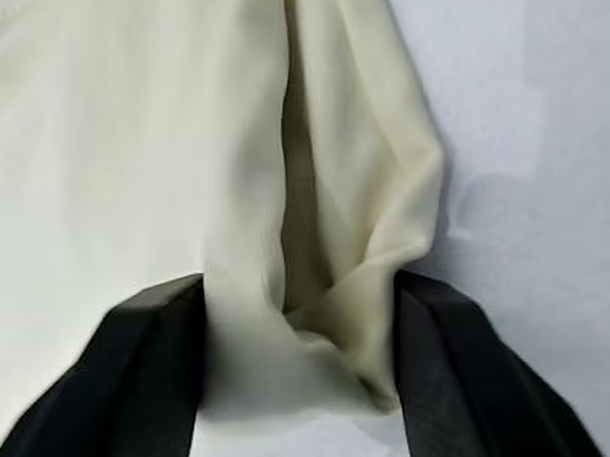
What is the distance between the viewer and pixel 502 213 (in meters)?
0.09

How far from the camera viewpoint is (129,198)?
5.58 inches

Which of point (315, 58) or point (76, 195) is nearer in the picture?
point (315, 58)

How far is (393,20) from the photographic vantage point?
112mm

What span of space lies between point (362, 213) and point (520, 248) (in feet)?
0.11

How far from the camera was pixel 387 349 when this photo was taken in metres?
0.08

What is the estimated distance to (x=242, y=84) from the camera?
0.11m

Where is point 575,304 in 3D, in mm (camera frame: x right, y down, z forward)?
(52, 15, 80)

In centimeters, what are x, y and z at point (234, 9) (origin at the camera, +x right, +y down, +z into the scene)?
(-1.7, -5.4, 11.6)

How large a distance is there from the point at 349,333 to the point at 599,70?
2.75 inches

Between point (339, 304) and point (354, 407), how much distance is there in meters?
0.02

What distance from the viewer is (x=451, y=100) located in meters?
0.10

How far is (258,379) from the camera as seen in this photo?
0.275 ft

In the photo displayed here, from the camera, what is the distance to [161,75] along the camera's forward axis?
0.460ft

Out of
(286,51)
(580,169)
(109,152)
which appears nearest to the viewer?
(580,169)

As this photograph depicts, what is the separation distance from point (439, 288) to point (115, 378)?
5.2cm

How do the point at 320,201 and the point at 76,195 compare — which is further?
the point at 76,195

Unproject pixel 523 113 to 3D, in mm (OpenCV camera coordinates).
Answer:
(45, -24, 91)

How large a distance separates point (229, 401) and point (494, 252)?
63 millimetres

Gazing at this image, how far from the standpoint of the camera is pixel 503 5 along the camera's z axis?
9.8 cm

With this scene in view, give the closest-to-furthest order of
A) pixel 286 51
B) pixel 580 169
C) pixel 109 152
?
pixel 580 169
pixel 286 51
pixel 109 152

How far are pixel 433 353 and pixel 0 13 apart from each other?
0.724ft
